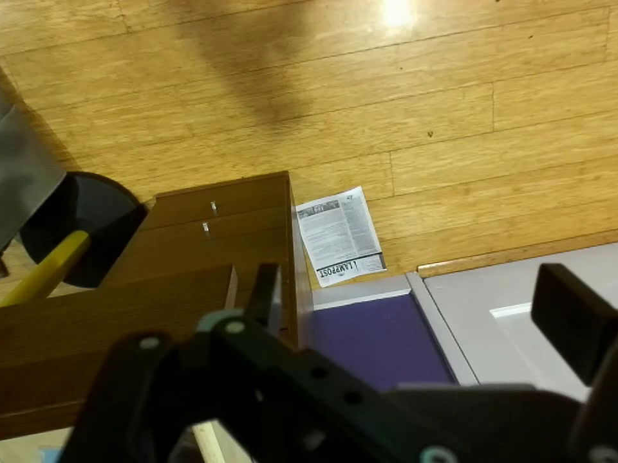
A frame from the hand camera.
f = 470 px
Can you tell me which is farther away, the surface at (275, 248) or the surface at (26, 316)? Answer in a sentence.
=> As for the surface at (275, 248) and the surface at (26, 316), the farther away is the surface at (275, 248).
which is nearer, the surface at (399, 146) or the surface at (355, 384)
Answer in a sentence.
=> In the comparison between the surface at (399, 146) and the surface at (355, 384), the closer to the camera is the surface at (355, 384).
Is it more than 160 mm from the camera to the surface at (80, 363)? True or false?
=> true
